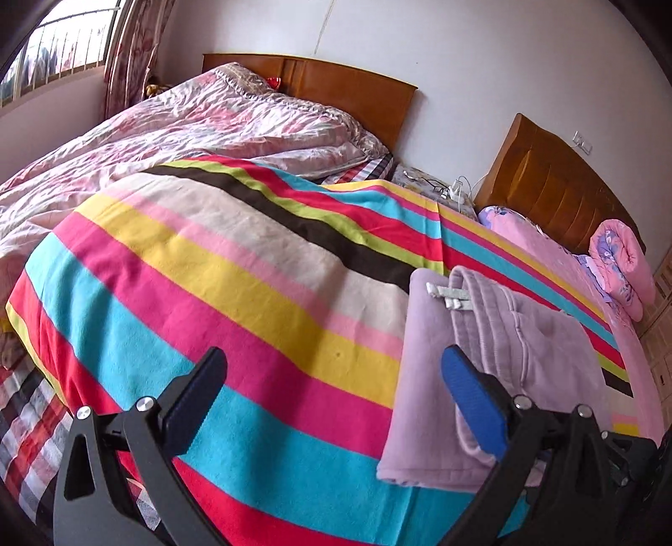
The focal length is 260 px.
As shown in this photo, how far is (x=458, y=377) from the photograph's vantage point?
9.4cm

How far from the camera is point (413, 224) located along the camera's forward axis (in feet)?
1.36

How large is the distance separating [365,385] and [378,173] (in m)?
1.09

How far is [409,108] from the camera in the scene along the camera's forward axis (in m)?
1.26

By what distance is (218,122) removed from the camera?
1.04 m

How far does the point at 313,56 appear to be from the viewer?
117.7cm

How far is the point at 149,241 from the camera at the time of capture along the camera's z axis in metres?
0.21

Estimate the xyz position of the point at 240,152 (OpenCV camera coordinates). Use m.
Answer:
(-0.306, -0.400, 0.725)

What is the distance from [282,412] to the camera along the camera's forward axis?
0.16 metres

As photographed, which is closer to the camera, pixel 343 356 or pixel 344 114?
pixel 343 356

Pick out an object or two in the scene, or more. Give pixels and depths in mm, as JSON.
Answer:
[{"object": "blanket", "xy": [210, 269], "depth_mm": 210}, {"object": "pants", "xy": [504, 361], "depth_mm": 178}, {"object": "rumpled pink quilt", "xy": [189, 122], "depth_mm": 983}, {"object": "wooden headboard", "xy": [348, 88], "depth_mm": 1232}]

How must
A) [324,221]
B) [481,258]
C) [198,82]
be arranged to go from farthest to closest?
[198,82], [481,258], [324,221]

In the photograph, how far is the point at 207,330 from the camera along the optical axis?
17.7cm

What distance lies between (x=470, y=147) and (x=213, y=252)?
161.4 cm

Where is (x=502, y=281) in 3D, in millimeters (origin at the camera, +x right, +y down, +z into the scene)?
(287, 7, 378)

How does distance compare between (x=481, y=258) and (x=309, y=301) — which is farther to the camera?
(x=481, y=258)

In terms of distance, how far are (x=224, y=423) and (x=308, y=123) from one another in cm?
125.8

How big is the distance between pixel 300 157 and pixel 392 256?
0.69 m
